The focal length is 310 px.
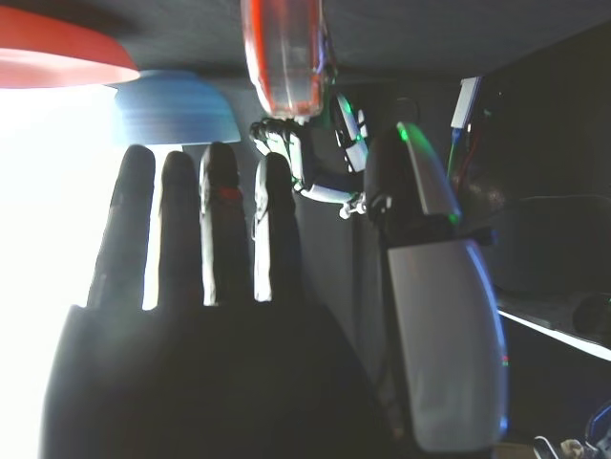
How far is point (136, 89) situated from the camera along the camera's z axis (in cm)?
29.0

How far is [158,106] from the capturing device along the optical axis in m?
0.29

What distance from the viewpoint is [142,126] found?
0.942ft

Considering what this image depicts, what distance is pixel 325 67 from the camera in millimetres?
123

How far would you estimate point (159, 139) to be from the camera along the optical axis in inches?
11.33

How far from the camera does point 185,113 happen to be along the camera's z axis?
0.973 feet

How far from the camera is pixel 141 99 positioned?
28.8cm
